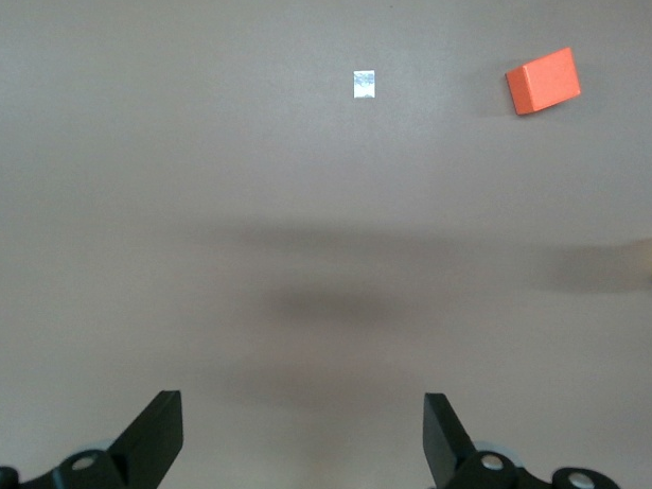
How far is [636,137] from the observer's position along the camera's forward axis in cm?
46.3

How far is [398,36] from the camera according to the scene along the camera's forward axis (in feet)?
1.49

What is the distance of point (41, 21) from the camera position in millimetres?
474

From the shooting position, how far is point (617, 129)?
463 mm

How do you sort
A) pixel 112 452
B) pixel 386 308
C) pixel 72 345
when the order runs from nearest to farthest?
pixel 112 452 < pixel 386 308 < pixel 72 345

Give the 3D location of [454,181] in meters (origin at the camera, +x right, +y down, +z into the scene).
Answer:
(0.153, -0.075, 0.489)

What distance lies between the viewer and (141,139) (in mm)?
500

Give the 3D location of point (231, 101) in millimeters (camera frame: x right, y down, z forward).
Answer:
(-111, -168, 482)

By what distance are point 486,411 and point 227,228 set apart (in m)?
0.43

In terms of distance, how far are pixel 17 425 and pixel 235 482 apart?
34.2cm

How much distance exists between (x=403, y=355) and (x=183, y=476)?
391 millimetres

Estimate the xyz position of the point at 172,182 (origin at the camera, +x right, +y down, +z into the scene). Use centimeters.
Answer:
(-19.1, -7.6, 51.2)

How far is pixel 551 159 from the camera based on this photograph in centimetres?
47.6

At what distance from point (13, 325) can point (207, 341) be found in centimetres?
27.9

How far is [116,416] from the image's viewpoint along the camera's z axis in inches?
23.84

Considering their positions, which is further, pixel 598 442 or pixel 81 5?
pixel 598 442

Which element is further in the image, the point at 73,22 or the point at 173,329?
the point at 173,329

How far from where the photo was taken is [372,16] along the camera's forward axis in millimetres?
451

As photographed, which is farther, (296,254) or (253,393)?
(253,393)

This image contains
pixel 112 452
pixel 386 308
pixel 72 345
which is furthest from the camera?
pixel 72 345

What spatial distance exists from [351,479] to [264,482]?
132 millimetres

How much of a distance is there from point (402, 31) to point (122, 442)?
46.8cm

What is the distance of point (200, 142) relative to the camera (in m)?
0.50
